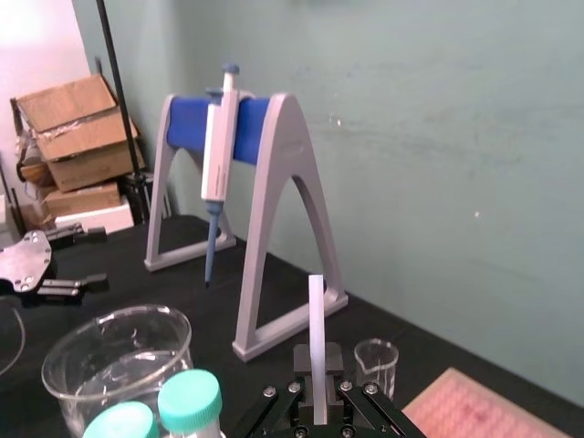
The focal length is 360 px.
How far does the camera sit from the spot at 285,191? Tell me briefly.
Close to 997 mm.
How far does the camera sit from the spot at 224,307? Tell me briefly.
Close to 485 mm.
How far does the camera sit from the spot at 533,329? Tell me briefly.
Close to 582 mm.
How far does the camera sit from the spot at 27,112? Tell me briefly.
Close to 1473 mm.
